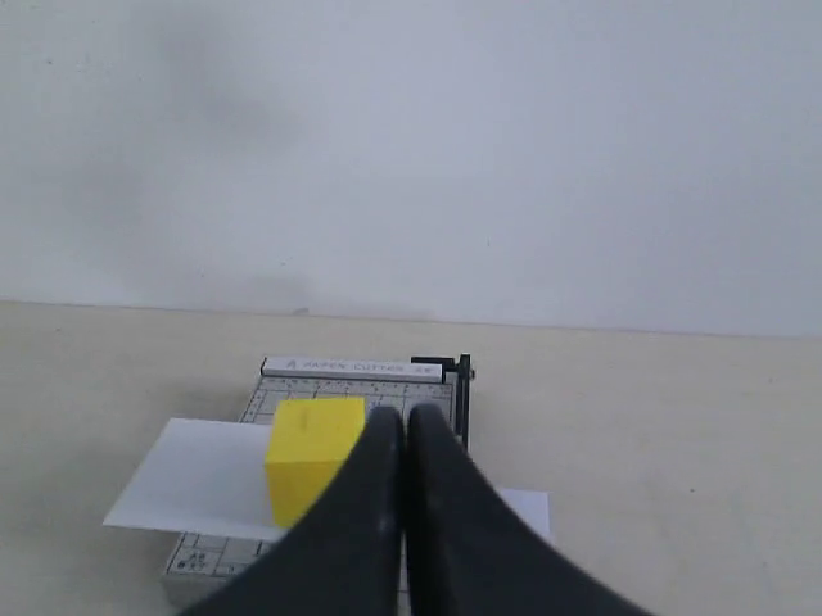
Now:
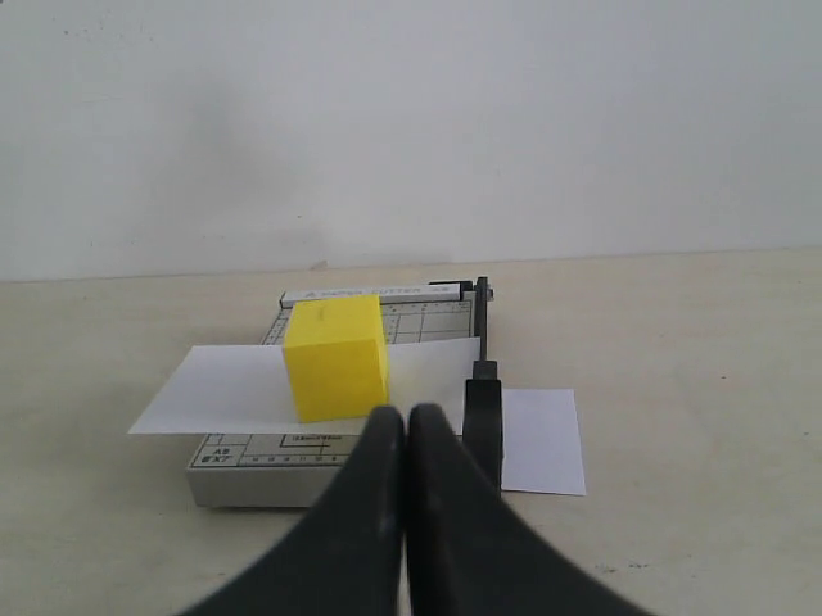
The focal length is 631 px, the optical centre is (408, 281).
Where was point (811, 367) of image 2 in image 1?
[775, 484]
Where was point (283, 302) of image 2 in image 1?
[263, 370]
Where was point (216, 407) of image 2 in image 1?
[192, 500]
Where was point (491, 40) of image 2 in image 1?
[490, 118]
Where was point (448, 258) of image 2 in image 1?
[431, 316]
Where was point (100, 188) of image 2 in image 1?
[81, 221]
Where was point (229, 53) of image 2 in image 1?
[222, 104]
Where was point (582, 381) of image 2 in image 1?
[556, 482]
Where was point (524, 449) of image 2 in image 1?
hidden
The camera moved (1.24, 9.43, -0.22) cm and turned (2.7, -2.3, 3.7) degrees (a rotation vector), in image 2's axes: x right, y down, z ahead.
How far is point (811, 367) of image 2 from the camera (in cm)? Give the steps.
Match in image 1: (775, 484)
Lens distortion: small
With the camera's turn undone = (775, 484) rotated by (-2.7, 2.3, -3.7) degrees = (830, 497)
Shift in y = 497 - 367 = 130 px
Pixels from centre = 497 - 281 = 216 px
Depth = (focal length · move down - pixels from centre · move ahead) / shift = (631 · 9.43 - 216 · (-0.22)) / 130 = (5950.33 - (-47.52)) / 130 = 5997.85 / 130 = 46.1 cm
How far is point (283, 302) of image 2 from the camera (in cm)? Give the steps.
Match in image 1: (263, 370)
Lens distortion: small
With the camera's turn undone = (263, 370) rotated by (-2.7, 2.3, -3.7) degrees = (295, 408)
Shift in y = 408 - 302 = 106 px
Pixels from centre = 408 - 281 = 127 px
Depth = (focal length · move down - pixels from centre · move ahead) / shift = (631 · 9.43 - 127 · (-0.22)) / 106 = (5950.33 - (-27.94)) / 106 = 5978.27 / 106 = 56.4 cm
